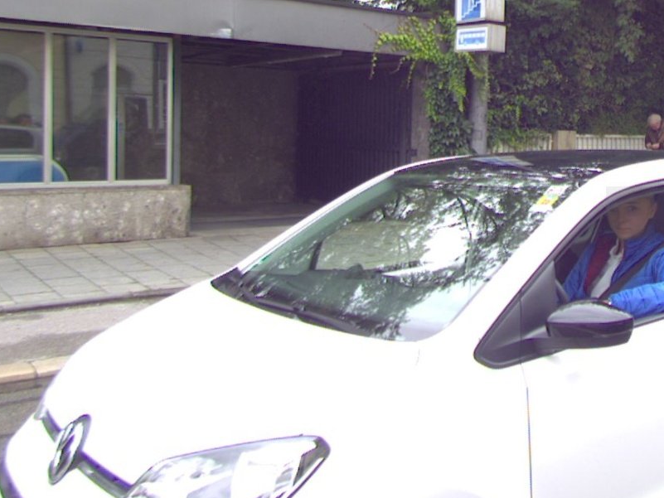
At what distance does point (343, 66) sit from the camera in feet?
46.4

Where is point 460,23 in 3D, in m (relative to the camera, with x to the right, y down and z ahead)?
(1.82, -3.08, 11.37)

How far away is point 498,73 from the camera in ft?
41.3

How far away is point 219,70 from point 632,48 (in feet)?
24.0

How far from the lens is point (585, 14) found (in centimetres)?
1275

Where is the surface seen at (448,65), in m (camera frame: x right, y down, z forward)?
(1.69, -2.53, 11.65)

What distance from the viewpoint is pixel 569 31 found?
1285 cm

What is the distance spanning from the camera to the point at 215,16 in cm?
1004

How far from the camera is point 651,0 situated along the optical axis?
1334 cm

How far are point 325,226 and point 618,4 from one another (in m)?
11.3

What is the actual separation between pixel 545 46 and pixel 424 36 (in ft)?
8.61

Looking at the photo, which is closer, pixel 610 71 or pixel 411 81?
pixel 411 81

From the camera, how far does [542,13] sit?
12.6 m

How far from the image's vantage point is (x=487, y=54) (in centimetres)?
1167

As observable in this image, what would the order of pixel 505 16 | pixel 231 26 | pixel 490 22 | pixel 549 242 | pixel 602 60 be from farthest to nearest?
1. pixel 602 60
2. pixel 490 22
3. pixel 505 16
4. pixel 231 26
5. pixel 549 242

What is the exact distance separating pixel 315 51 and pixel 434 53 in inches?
71.0

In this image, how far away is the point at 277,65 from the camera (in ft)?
50.4

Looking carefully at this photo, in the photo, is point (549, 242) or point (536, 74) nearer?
point (549, 242)

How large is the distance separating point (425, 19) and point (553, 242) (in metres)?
7.84

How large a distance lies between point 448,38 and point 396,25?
2.98 feet

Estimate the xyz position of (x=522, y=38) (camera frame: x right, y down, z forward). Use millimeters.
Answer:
(3017, -3198, 12572)

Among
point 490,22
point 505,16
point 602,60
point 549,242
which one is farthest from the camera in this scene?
point 602,60
